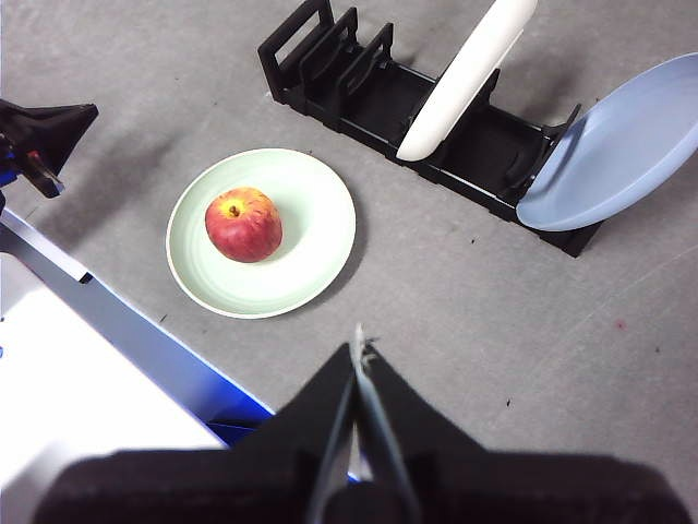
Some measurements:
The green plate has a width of 19.9 cm.
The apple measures 6.9 cm across.
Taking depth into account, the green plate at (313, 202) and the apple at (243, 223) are 10.1 cm apart.
